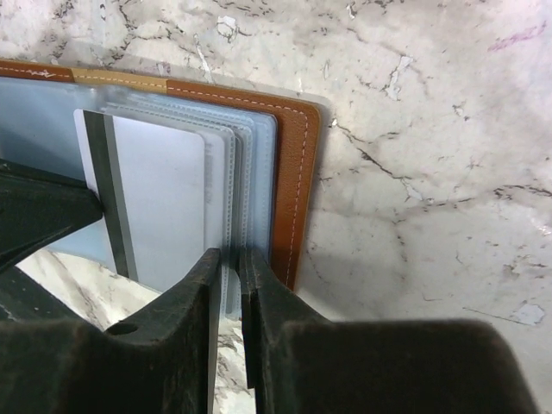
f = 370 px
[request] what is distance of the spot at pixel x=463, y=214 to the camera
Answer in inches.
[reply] 4.4
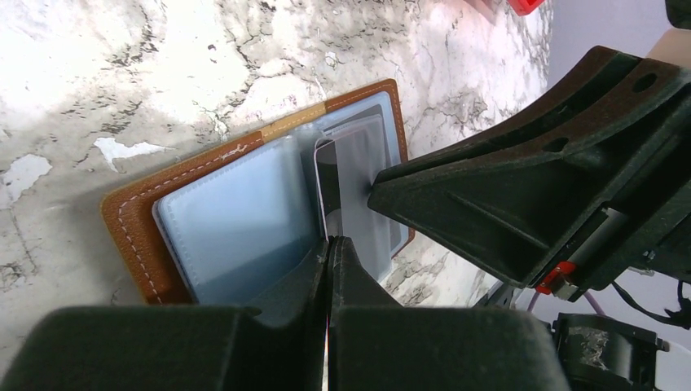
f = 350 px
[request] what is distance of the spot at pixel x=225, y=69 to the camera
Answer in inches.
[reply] 4.8
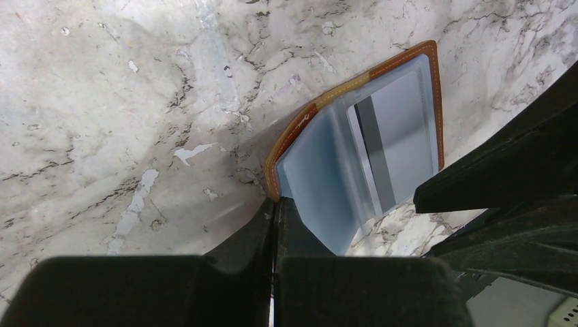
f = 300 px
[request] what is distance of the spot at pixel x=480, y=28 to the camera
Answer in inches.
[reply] 8.7
